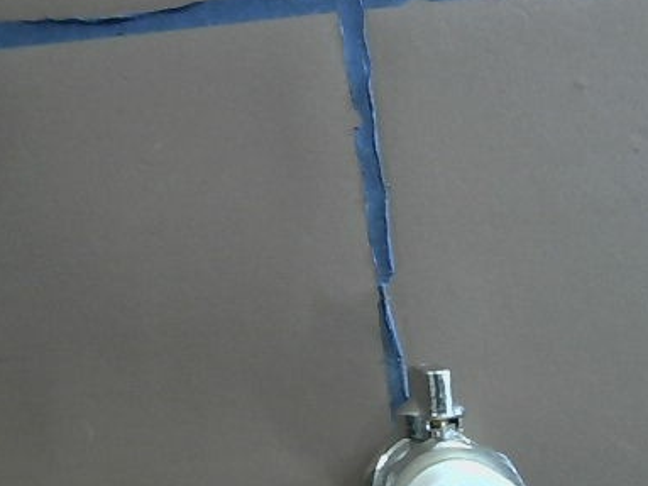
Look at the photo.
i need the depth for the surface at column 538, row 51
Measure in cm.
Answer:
29.2 centimetres
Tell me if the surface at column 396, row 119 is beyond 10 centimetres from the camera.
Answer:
Yes
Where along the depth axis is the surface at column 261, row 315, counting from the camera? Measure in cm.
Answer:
28.1 centimetres
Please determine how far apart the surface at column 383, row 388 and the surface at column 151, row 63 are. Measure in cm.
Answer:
14.3 centimetres
